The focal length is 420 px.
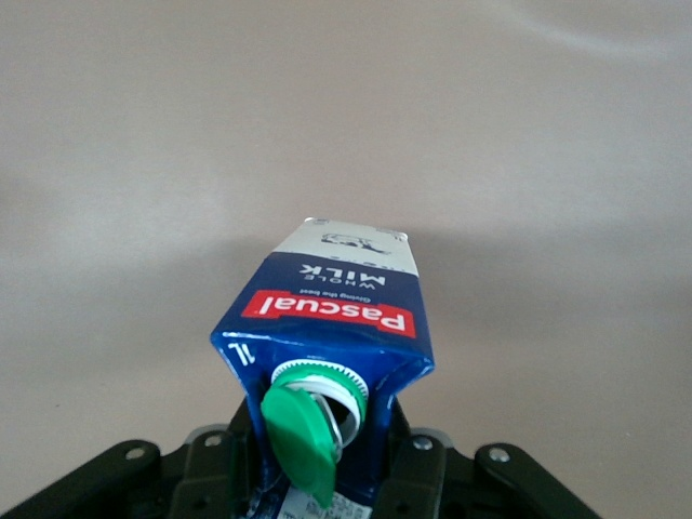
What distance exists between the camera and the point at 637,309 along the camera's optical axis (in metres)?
0.48

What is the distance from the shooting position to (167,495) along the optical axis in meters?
0.10

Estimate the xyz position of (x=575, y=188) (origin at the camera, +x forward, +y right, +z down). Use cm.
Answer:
(46.2, 25.1, -8.4)

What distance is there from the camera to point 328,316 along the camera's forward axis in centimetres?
12.7

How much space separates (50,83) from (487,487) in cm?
51.2

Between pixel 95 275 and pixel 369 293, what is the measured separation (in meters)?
0.39

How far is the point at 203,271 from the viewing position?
438 millimetres

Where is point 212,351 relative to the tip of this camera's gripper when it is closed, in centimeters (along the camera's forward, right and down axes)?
(28.1, -13.5, 3.1)

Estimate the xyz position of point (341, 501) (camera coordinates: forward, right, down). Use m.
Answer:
(0.121, -0.002, 0.069)

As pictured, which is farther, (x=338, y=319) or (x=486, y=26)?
(x=486, y=26)

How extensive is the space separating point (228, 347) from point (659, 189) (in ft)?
1.75

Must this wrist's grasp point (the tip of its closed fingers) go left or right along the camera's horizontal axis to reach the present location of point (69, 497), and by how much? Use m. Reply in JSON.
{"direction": "left", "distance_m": 0.050}

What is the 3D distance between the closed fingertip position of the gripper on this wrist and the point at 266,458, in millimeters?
45

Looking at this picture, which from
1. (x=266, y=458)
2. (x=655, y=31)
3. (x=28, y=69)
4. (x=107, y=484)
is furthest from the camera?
(x=655, y=31)

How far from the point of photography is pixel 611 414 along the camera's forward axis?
484 millimetres

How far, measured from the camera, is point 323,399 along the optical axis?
11.3 centimetres

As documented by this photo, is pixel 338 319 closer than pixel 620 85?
Yes

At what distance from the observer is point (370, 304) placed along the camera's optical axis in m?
0.14

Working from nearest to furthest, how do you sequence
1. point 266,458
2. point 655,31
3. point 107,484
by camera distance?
point 107,484, point 266,458, point 655,31

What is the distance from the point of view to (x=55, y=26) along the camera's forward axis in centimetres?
41.1

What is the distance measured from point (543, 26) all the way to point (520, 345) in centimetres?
34.9

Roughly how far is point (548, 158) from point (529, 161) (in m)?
0.02

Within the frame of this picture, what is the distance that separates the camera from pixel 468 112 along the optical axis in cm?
44.8

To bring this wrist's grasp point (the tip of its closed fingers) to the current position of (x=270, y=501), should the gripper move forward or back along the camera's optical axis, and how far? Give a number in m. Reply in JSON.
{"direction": "back", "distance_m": 0.041}

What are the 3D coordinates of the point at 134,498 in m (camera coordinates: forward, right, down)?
(0.102, -0.053, 0.058)

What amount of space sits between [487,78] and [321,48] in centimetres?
17.9
